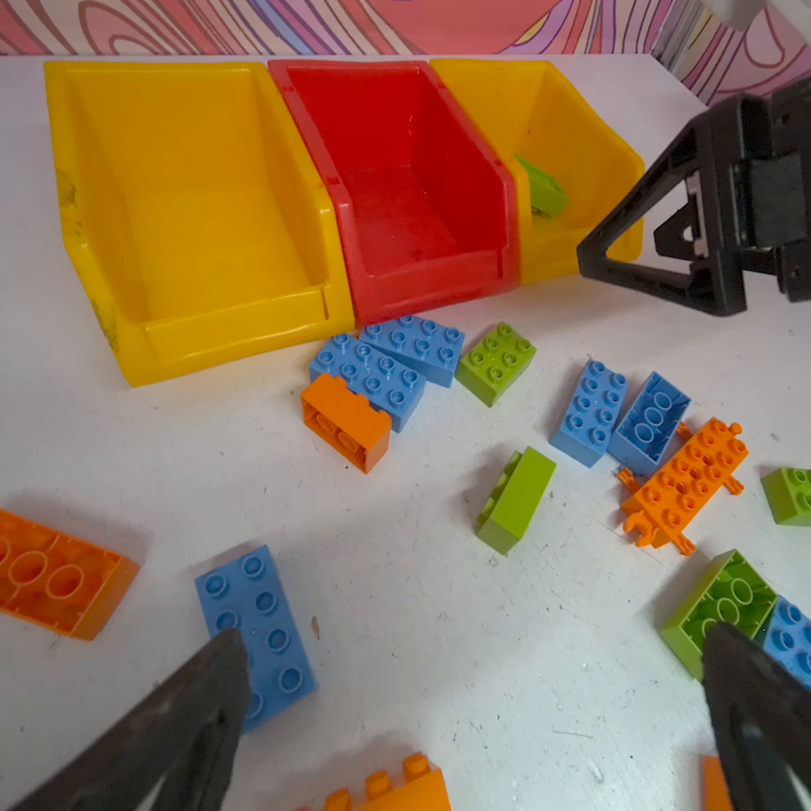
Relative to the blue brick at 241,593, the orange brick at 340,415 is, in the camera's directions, 3.4 centimeters right, 7.3 centimeters up and 3.9 centimeters forward.
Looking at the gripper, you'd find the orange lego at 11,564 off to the left in this shot.
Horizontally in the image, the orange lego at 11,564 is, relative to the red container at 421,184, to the left.
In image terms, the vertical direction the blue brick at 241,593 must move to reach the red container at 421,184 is up.
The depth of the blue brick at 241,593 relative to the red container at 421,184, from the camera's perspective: closer.
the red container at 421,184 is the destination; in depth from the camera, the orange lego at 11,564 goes farther
